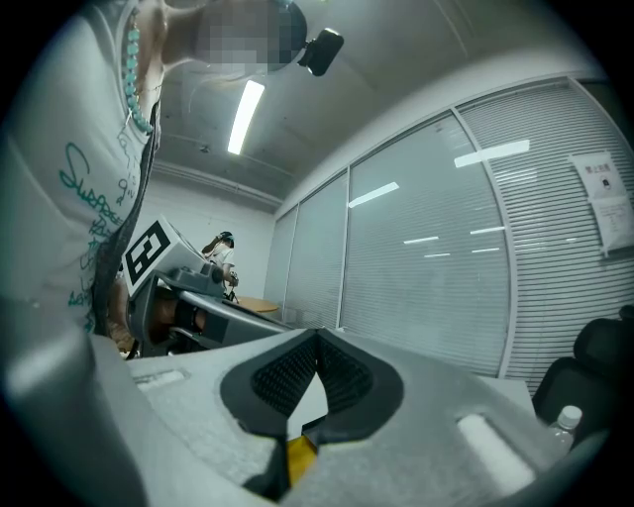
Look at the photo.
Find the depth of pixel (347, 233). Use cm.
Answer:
138.2
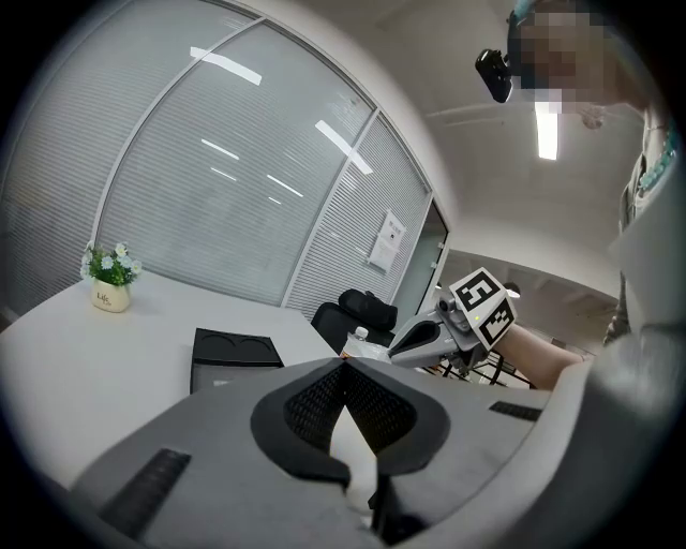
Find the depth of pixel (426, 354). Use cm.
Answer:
19.6
